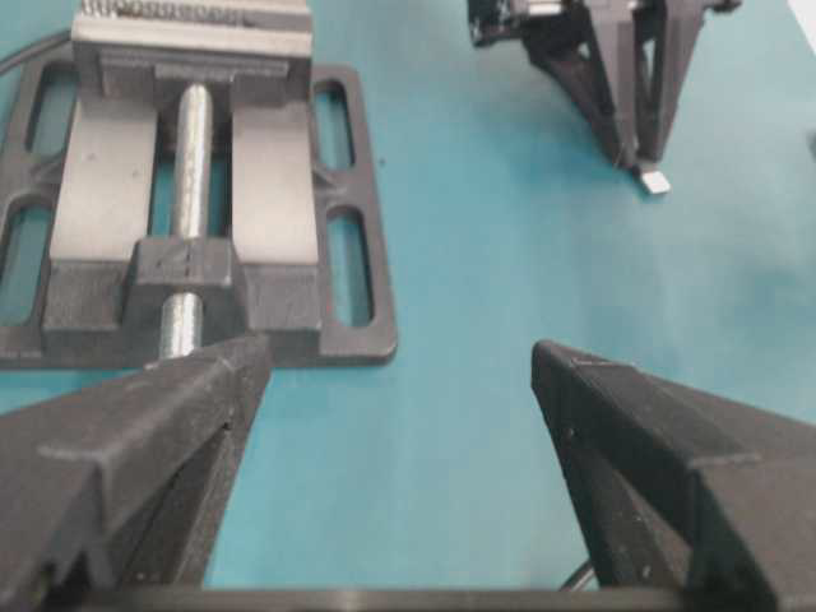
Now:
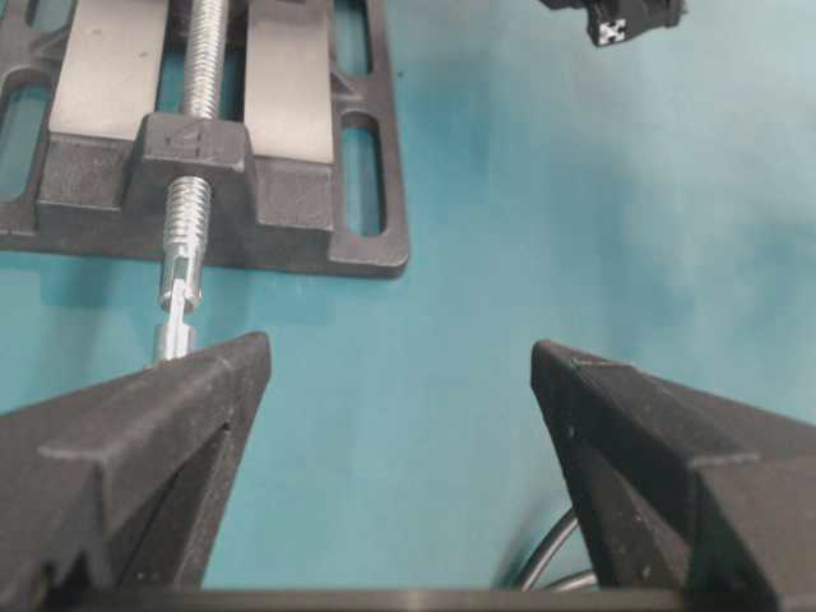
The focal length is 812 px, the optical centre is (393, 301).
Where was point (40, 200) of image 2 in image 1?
[44, 325]
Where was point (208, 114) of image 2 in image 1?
[196, 231]
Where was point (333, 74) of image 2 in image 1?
[315, 173]
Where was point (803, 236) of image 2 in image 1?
[787, 284]
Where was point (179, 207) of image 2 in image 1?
[172, 325]
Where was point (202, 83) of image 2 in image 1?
[189, 202]
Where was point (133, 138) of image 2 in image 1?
[128, 259]
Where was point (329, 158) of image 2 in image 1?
[315, 259]
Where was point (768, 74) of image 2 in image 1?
[743, 124]
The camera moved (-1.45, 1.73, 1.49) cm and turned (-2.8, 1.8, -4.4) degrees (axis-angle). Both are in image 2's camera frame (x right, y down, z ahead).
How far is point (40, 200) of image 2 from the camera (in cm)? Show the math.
Match in image 1: (44, 325)
Lens distortion: small
With the camera's turn undone = (44, 325) rotated by (2.8, -1.8, 4.4) degrees = (14, 257)
Disparity in y = 257 - 200 = 57 px
Pixels from centre = 257 - 301 = -44 px
Depth = (focal length * move down - pixels from centre * move ahead) / disparity = (812 * 1.73 - (-44) * 1.49) / 57 = (1404.76 - (-65.56)) / 57 = 1470.32 / 57 = 25.8 cm
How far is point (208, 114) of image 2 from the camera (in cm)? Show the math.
Match in image 1: (196, 231)
Lens distortion: small
With the camera's turn undone = (196, 231) rotated by (2.8, -1.8, 4.4) degrees = (175, 174)
Disparity in y = 174 - 114 = 60 px
Pixels from centre = 174 - 301 = -127 px
Depth = (focal length * move down - pixels from centre * move ahead) / disparity = (812 * 1.73 - (-127) * 1.49) / 60 = (1404.76 - (-189.23)) / 60 = 1593.99 / 60 = 26.6 cm
